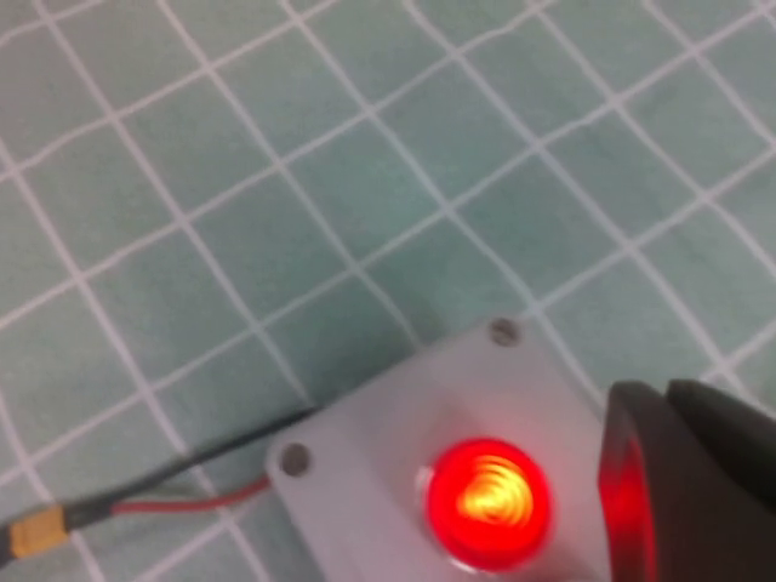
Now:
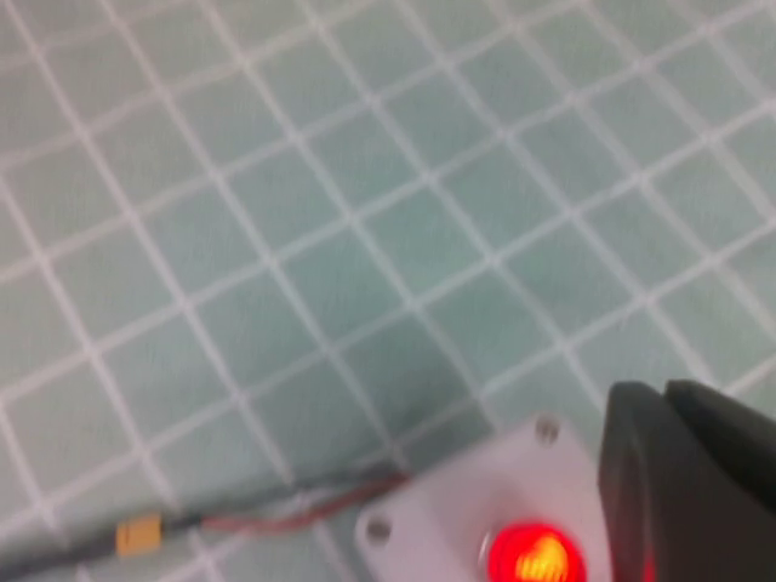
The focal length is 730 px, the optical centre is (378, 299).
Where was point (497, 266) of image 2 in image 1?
[454, 216]
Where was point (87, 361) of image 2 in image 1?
out of view
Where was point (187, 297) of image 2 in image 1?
[83, 272]
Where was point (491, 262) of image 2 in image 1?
[446, 212]
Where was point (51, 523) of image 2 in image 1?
out of view
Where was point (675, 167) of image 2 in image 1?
[659, 89]
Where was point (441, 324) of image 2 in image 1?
[390, 288]
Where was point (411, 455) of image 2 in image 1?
hidden
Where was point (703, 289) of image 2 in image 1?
[696, 231]
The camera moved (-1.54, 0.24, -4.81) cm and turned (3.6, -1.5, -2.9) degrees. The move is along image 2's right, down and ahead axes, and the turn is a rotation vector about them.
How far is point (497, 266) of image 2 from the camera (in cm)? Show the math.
Same point in image 1: (454, 216)
Lens distortion: small
With the camera's turn undone = (454, 216) rotated by (-3.6, 1.5, 2.9) degrees = (476, 266)
Shift in x = 476 - 497 = -21 px
Pixels from centre = 476 - 378 = 98 px
Depth = (focal length * move right - pixels from centre * move ahead) / shift = (730 * (-1.54) - 98 * (-4.81)) / (-21) = (-1124.2 - (-471.38)) / (-21) = -652.82 / (-21) = 31.1 cm
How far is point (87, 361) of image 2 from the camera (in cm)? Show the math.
Same point in image 1: out of view, so can't triangulate
Estimated depth: about 28.9 cm
